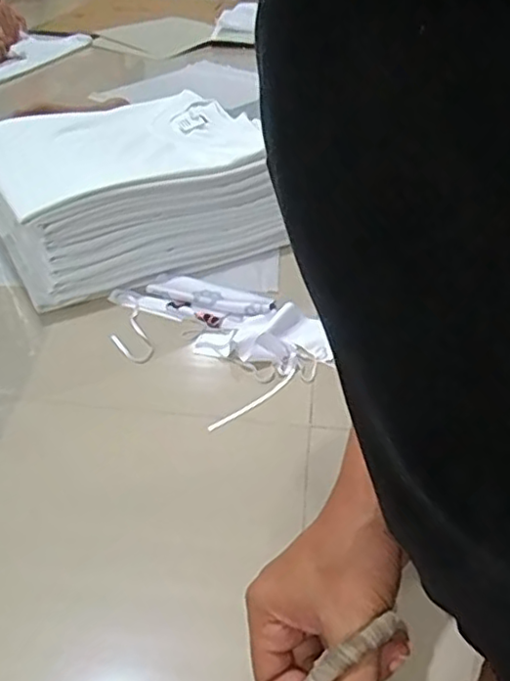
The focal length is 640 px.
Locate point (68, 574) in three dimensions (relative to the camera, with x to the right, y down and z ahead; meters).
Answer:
(-0.140, 0.175, 0.492)

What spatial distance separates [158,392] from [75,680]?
0.263 meters

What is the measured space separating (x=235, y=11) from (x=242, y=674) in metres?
1.798

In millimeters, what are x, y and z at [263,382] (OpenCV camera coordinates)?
(8, 41, 636)

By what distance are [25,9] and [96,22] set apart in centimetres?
50.6

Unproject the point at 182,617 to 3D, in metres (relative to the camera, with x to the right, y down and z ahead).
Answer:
(-0.051, 0.194, 0.463)

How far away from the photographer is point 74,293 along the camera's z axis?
2.362ft

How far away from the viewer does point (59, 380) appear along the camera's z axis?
642 mm

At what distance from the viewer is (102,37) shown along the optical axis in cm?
170.8

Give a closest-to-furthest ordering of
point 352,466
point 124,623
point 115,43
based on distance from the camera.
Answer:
point 352,466 → point 124,623 → point 115,43

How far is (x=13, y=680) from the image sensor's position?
42.7 cm

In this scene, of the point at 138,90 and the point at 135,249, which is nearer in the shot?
the point at 135,249

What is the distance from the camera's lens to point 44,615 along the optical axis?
0.465 metres

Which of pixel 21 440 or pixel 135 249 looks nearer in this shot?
pixel 21 440

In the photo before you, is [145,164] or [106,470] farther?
[145,164]

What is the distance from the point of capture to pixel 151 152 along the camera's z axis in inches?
30.78

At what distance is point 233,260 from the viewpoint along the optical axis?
80.1 centimetres

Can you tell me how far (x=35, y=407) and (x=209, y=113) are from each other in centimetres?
49.0

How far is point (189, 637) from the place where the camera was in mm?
451

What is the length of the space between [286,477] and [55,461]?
0.666 ft

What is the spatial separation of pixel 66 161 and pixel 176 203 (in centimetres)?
13.6

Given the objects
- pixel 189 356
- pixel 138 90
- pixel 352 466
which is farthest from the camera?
pixel 138 90

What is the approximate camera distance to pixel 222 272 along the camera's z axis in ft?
2.604
